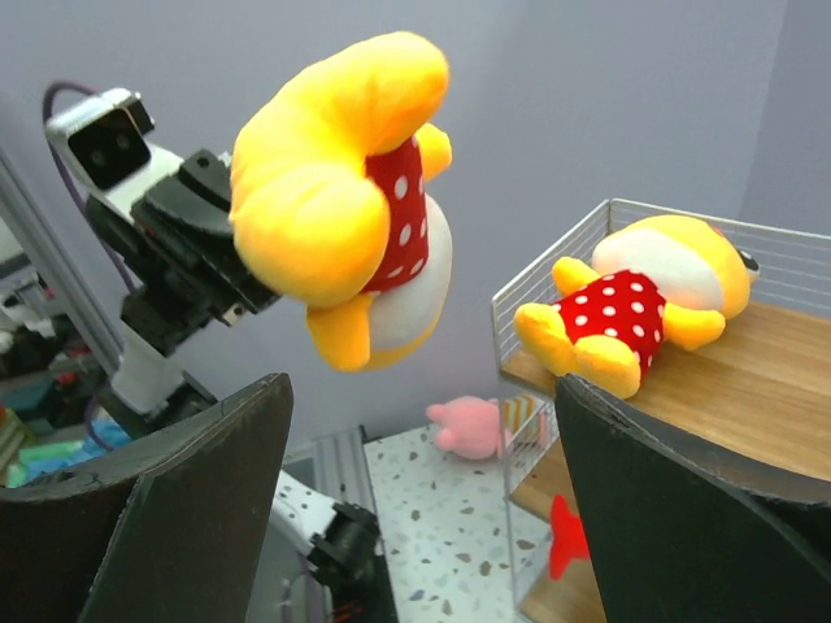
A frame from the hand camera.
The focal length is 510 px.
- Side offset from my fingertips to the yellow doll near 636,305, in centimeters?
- Right 14.9 centimeters.
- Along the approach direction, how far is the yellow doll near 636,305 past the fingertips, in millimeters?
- 155 millimeters.
